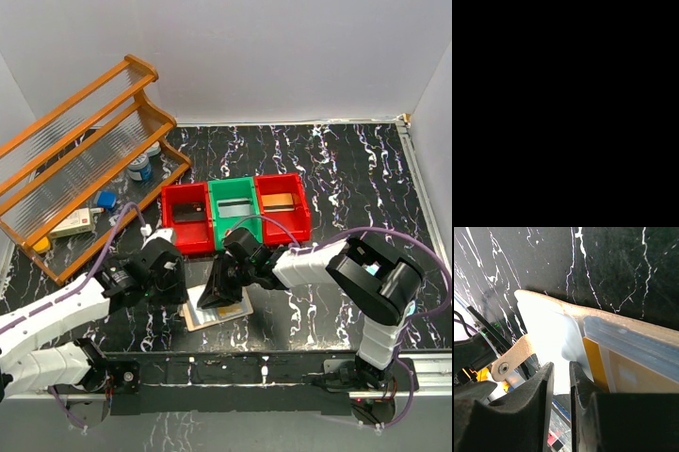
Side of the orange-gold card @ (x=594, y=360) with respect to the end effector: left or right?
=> Right
